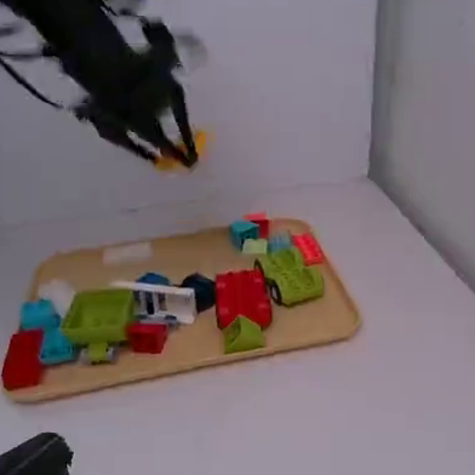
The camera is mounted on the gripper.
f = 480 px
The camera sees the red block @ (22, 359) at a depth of 47.9 centimetres.
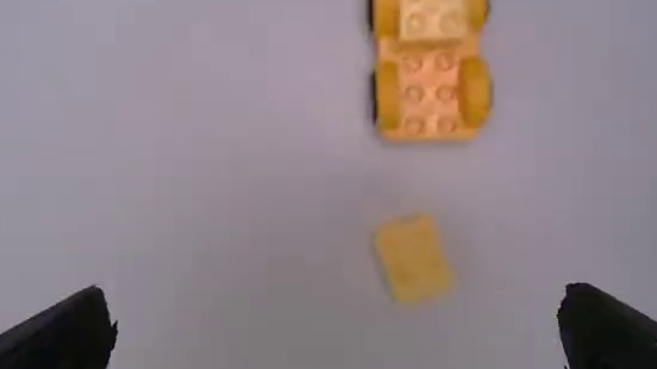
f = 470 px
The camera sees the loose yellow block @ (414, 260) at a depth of 24.2 centimetres.
